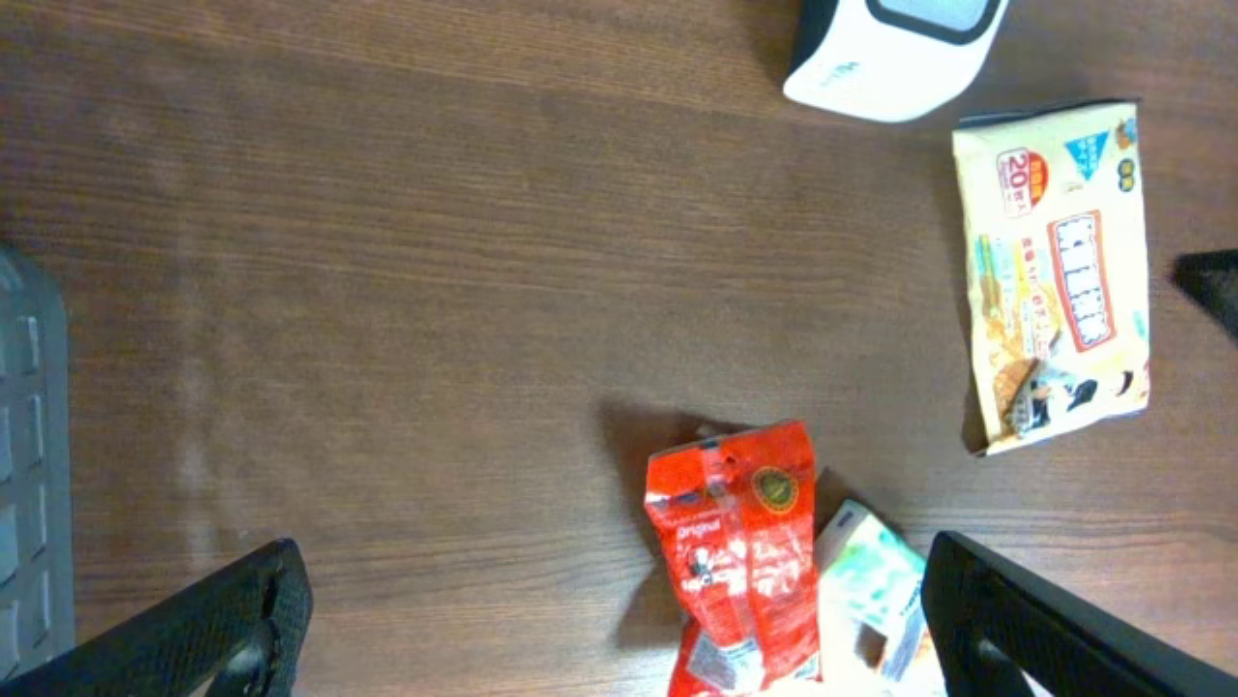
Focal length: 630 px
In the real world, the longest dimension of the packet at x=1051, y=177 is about 210 mm.
